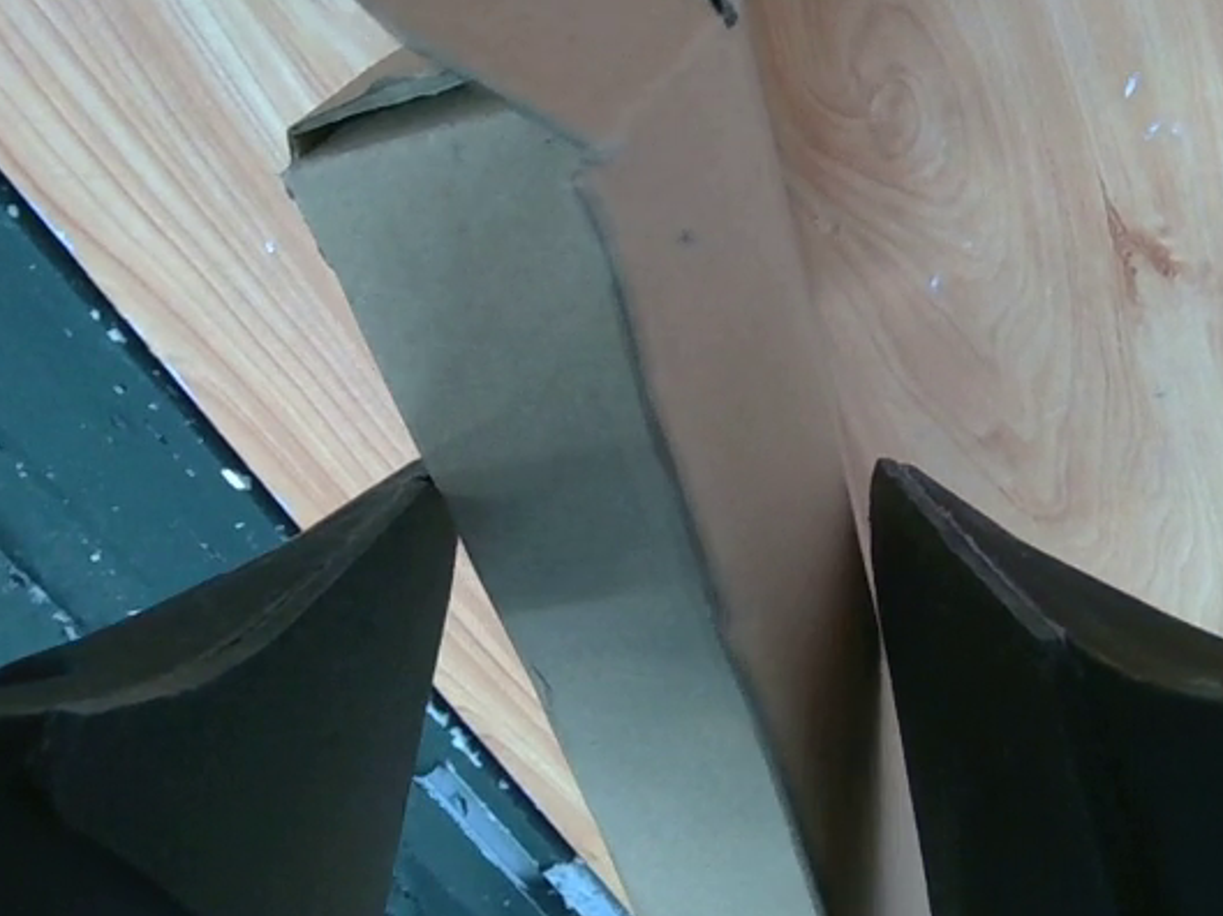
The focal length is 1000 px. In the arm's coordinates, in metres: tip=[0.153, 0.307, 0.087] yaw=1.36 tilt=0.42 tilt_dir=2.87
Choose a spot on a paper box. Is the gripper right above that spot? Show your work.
Paper box: pixel (537, 183)
Spot straight below the gripper: (621, 482)
Error right in the picture ≈ -0.007 m
Error up in the picture ≈ 0.055 m
Picture right, in the arm's axes = (cos(yaw), sin(yaw)) = (cos(1.36), sin(1.36)) = (0.209, 0.978)
Picture up, in the arm's axes = (-sin(yaw), cos(yaw)) = (-0.978, 0.209)
Move = error right · picture right + error up · picture up = -0.007 · (0.209, 0.978) + 0.055 · (-0.978, 0.209) = (-0.055, 0.005) m
Target = tip + move = (0.153, 0.307) + (-0.055, 0.005) = (0.098, 0.312) m
Distance to move = √((-0.055)² + 0.005²) = 0.055 m
Lined up (within 0.02 m)? 0.055 ≥ 0.02, so no
